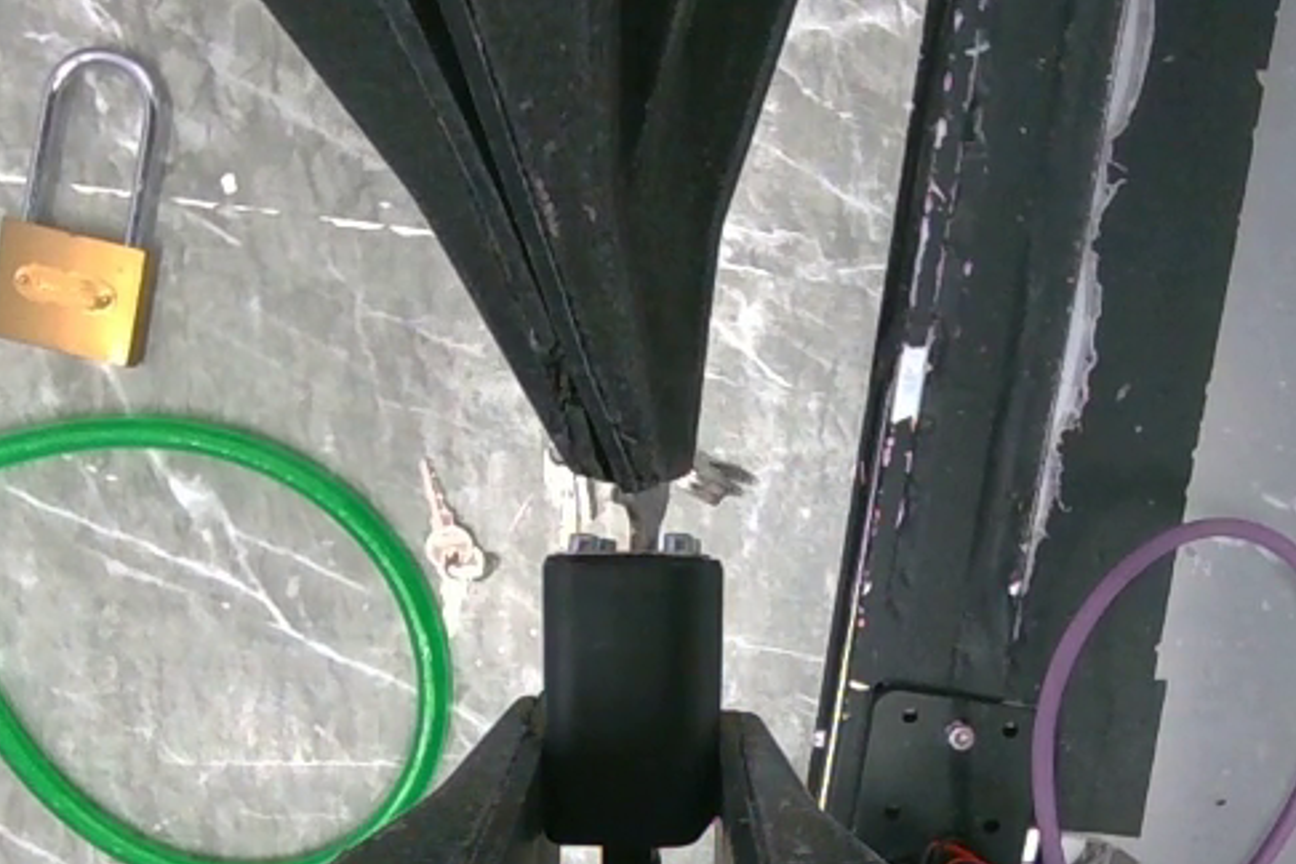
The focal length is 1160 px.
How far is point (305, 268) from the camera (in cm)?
44.5
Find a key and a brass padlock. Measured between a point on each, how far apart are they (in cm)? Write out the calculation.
Key: pixel (452, 550), depth: about 45.7 cm
Brass padlock: pixel (73, 281), depth: about 43.4 cm
Offset in the image plane: about 17.2 cm
Depth offset = 45.7 - 43.4 = 2.3 cm
Distance = sqrt(offset in the image plane^2 + depth offset^2) = sqrt(17.2^2 + 2.3^2) = 17.4 cm
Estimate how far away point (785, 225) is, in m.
0.437
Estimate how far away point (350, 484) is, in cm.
45.7
